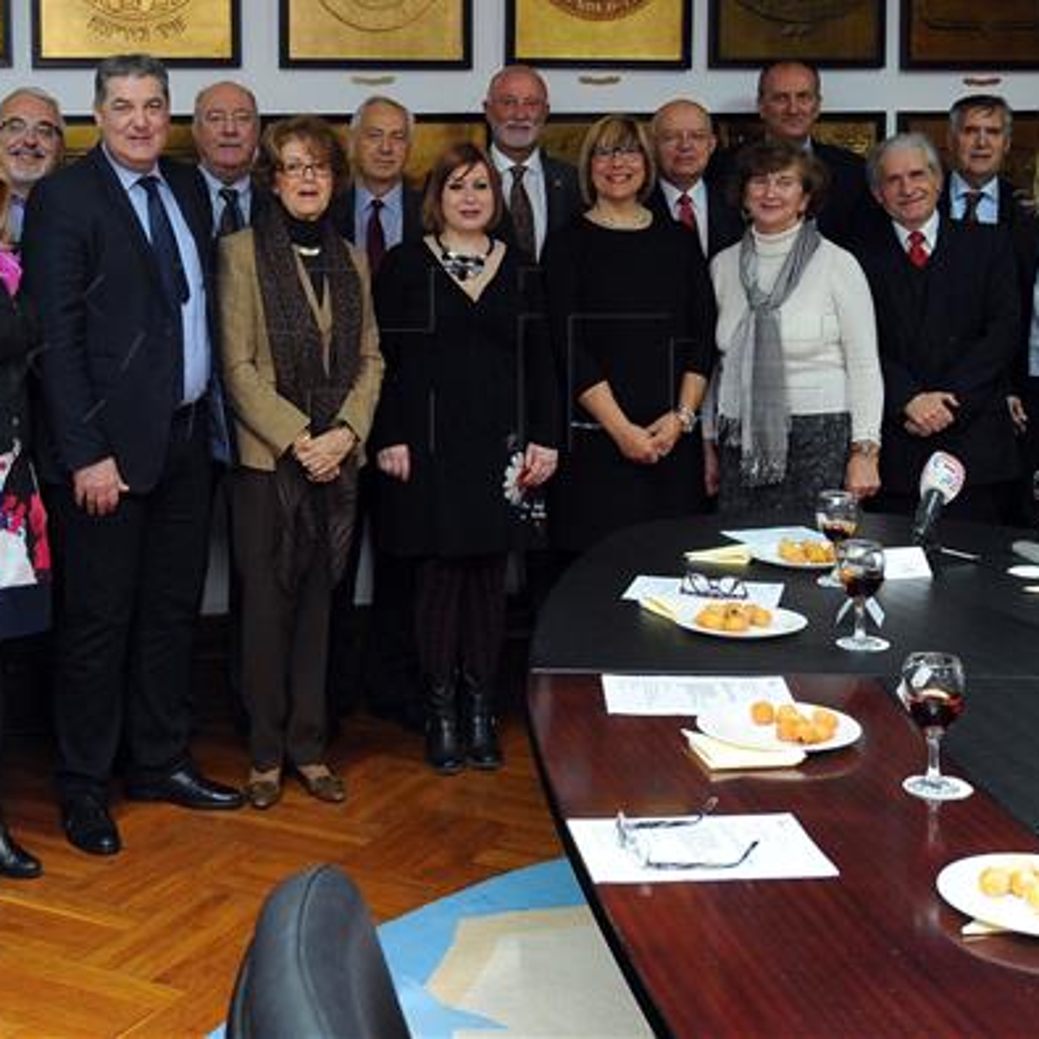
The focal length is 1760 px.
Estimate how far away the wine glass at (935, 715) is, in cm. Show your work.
Opposite edges: (928, 651), (938, 803)
Real span: about 18.1 cm
Span in the image = sqrt((938 - 928)^2 + (803 - 651)^2) = 152 px
Distance = focal length * real span / span in the image = 1760 * 18.1 / 152 = 209.6 cm
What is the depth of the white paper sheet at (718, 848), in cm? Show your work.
Opposite edges: (578, 851), (818, 845)
Real span: about 26.1 cm
Span in the image = sqrt((818 - 578)^2 + (851 - 845)^2) = 240 px
Distance = focal length * real span / span in the image = 1760 * 26.1 / 240 = 191.4 cm
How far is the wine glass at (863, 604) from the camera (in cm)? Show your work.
Opposite edges: (863, 539), (863, 653)
Real span: about 17.2 cm
Span in the image = 653 - 539 = 114 px
Distance = focal length * real span / span in the image = 1760 * 17.2 / 114 = 265.5 cm
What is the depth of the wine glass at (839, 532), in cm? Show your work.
Opposite edges: (839, 489), (830, 581)
Real span: about 16.3 cm
Span in the image = sqrt((839 - 830)^2 + (581 - 489)^2) = 92 px
Distance = focal length * real span / span in the image = 1760 * 16.3 / 92 = 311.8 cm
